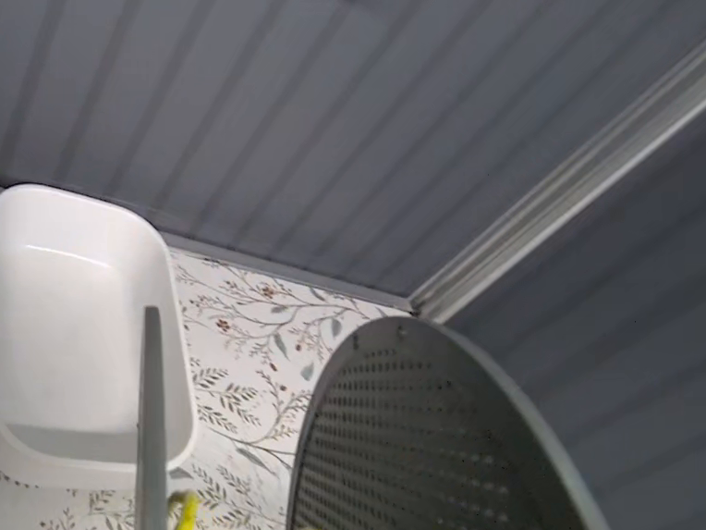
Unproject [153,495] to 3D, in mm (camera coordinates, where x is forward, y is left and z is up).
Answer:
(93, 31, -34)

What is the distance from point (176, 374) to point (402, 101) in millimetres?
352

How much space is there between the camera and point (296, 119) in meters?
0.649

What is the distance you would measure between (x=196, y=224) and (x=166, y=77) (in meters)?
0.185

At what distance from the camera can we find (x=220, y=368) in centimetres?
59.5

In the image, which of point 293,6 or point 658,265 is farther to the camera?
point 658,265

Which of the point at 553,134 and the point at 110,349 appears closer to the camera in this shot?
the point at 110,349

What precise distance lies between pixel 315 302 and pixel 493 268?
0.251 m

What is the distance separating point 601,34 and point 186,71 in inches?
15.38

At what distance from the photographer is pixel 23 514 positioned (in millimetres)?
381

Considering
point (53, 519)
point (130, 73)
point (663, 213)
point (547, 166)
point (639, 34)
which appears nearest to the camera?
point (53, 519)

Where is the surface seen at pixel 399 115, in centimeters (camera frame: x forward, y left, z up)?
(69.4, -3.5, 13.8)

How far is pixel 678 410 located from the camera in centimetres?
71.1

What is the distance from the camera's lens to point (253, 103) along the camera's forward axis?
2.018ft

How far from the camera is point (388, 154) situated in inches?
28.57

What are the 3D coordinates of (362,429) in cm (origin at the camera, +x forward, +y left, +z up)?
(17.9, -0.1, -4.3)

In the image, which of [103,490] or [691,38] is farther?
[691,38]

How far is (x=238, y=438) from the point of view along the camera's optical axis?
55.7cm

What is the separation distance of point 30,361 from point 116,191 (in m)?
0.232

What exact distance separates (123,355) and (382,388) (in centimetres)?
40.8

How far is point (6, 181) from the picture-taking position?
571 millimetres

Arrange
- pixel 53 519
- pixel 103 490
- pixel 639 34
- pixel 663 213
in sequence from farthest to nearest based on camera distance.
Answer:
pixel 663 213, pixel 639 34, pixel 103 490, pixel 53 519

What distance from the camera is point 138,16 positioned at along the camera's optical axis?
0.512m
